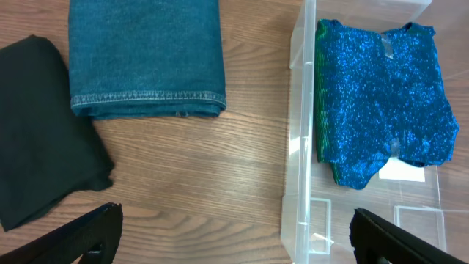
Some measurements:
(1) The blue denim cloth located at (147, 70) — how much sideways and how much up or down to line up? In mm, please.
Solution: left by 117, then up by 7
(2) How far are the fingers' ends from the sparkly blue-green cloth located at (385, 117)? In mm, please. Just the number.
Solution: 326
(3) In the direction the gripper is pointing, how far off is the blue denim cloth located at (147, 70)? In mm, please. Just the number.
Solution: 248
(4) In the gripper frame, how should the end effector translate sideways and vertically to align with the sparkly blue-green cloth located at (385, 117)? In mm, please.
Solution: right by 212, then down by 56
